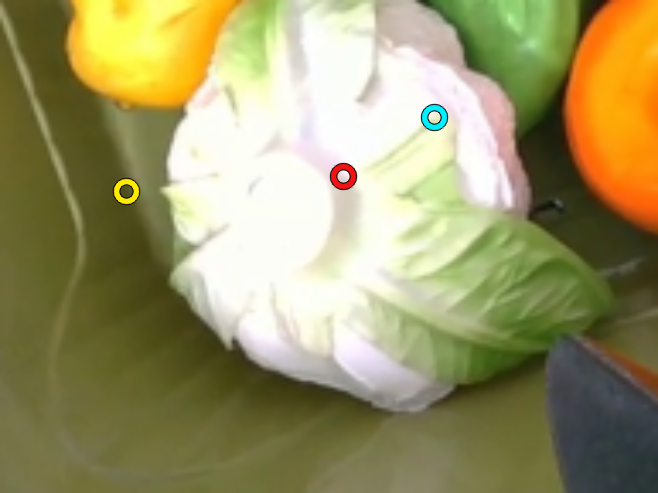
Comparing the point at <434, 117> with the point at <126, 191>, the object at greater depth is the point at <126, 191>.
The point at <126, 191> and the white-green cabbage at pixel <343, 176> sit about 12.1 cm from each other.
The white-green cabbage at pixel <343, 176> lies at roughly 25.1 cm from the camera.
